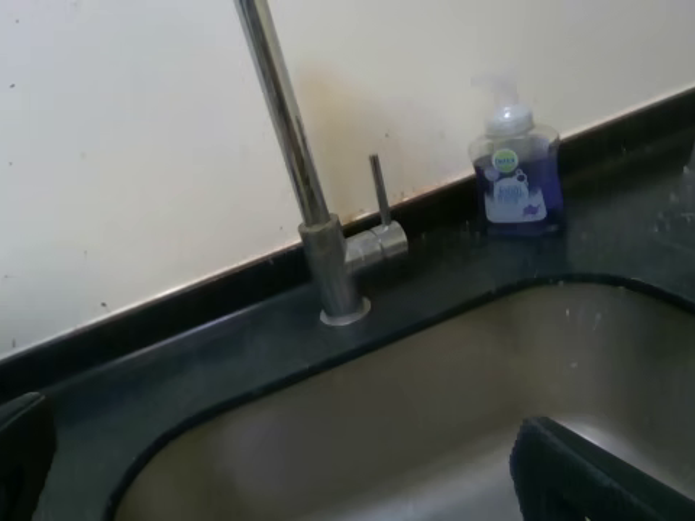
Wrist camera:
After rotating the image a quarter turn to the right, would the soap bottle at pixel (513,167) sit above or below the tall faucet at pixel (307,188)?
below

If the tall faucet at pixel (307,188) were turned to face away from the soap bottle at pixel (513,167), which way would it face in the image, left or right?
left

